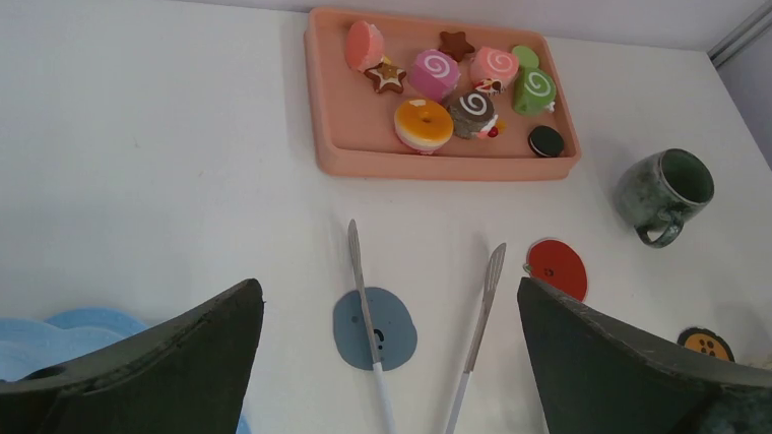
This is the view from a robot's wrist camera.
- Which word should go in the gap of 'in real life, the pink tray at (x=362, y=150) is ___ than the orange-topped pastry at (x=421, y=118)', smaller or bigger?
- bigger
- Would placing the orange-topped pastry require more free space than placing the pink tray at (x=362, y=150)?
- no
